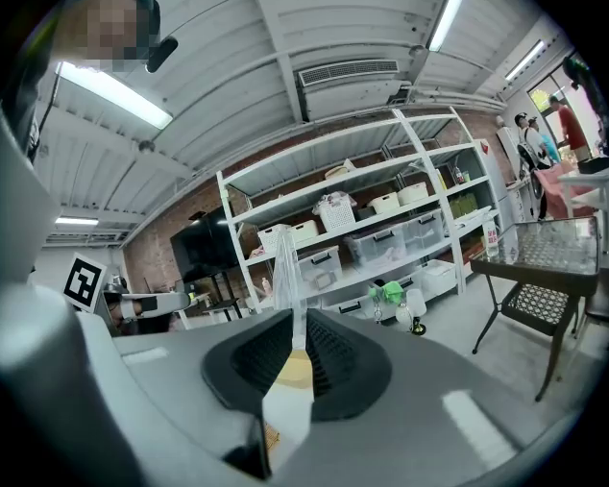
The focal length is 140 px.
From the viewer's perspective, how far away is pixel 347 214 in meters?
1.16

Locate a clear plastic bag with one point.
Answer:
(282, 275)

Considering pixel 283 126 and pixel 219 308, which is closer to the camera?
pixel 219 308

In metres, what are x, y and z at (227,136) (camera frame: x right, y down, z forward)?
(-1.180, -1.636, 1.763)

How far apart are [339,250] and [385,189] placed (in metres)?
1.00

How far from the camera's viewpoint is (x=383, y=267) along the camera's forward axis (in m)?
1.13

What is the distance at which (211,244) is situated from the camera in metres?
1.54

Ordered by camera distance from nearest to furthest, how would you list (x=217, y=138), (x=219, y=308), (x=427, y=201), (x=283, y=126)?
1. (x=427, y=201)
2. (x=219, y=308)
3. (x=217, y=138)
4. (x=283, y=126)

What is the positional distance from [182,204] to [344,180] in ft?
8.99

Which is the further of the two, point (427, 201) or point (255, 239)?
point (255, 239)

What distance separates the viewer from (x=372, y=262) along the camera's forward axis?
119.1cm

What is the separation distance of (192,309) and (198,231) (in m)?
1.59

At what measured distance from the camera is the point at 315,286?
44.32 inches

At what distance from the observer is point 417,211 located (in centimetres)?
151.8

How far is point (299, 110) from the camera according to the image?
1.55 metres

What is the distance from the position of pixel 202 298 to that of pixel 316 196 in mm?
2126

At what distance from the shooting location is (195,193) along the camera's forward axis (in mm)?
2094

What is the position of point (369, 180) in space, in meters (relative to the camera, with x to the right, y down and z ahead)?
(0.702, -0.680, 1.425)
